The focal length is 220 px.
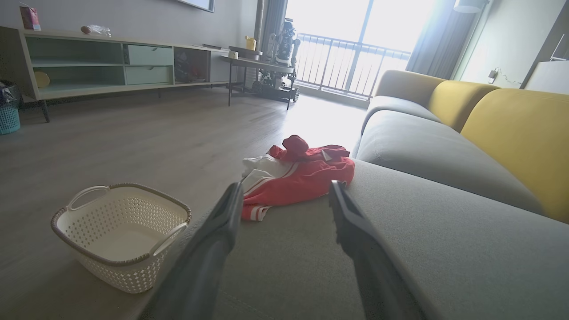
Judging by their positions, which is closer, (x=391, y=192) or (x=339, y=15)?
(x=391, y=192)

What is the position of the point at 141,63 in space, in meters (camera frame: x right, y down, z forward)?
(-1.073, -0.687, 1.619)

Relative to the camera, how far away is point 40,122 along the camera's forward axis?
1.24 meters

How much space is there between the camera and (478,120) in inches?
47.19

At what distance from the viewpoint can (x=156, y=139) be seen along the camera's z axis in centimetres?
130.4

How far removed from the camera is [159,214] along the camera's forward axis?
2.246 feet

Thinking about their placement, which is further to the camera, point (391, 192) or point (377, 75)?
point (377, 75)

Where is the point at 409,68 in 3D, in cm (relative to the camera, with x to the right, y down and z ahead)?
(169.4, -113.8, 285.9)

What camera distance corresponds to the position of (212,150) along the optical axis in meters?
1.29

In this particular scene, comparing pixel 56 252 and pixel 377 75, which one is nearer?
pixel 56 252

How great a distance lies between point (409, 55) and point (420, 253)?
3.32 m

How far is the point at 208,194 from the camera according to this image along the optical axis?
93.1 centimetres

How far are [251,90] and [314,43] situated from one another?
132.1cm

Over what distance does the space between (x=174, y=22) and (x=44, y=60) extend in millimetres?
1115

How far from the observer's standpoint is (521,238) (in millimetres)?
339

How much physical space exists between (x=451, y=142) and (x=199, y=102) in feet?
6.72

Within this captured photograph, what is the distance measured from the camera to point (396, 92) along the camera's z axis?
2.39 meters

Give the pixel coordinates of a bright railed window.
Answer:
(346, 62)
